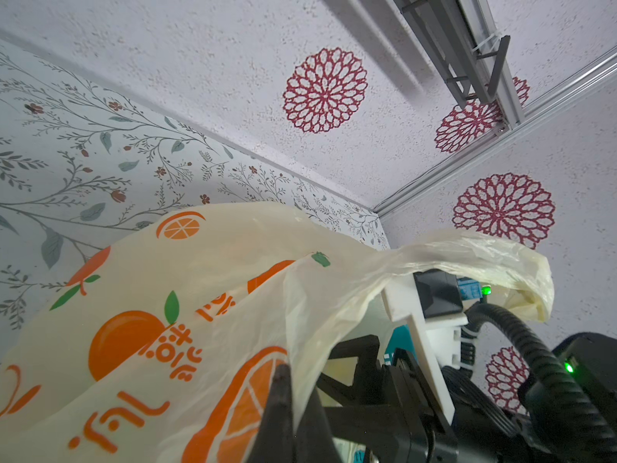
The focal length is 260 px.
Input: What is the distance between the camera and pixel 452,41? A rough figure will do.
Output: ~37 centimeters.
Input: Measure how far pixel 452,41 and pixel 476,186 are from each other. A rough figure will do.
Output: ~48 centimeters.
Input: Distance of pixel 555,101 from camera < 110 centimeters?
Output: Yes.
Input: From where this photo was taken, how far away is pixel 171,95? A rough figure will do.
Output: ~43 centimeters.
